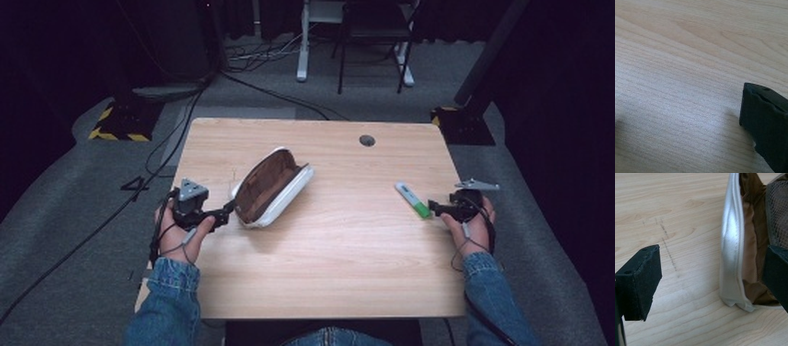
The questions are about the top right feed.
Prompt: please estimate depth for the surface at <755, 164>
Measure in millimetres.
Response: ~104 mm

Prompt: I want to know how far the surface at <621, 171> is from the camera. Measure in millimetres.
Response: ~89 mm

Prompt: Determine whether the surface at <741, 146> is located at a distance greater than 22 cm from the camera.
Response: Nope

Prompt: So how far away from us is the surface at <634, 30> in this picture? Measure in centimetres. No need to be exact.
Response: ~13 cm

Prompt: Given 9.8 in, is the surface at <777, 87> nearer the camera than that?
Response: Yep

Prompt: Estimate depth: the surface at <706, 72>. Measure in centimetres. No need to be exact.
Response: ~13 cm

